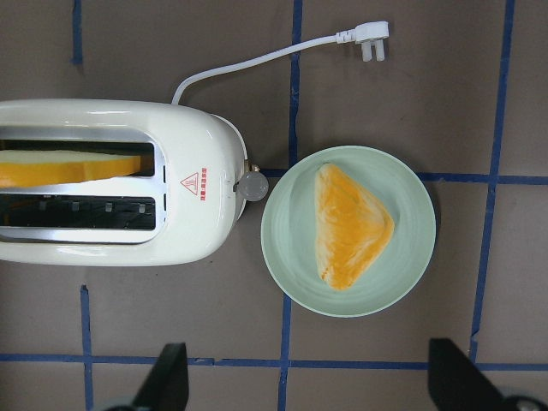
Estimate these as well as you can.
1. Estimate the distance between the camera and pixel (40,253).
0.31 m
2. Compute the depth of the toaster seen at (112,239) in camera coordinates.
0.31 m
3. Taking depth into account, what's the distance between pixel (483,226) and the toaster seen at (112,239)?
0.41 m
4. Please tell me the depth of pixel (149,289) as seen from the camera.
0.48 m
5. How far into the scene is pixel (312,318), counting from the camera?
0.49 m
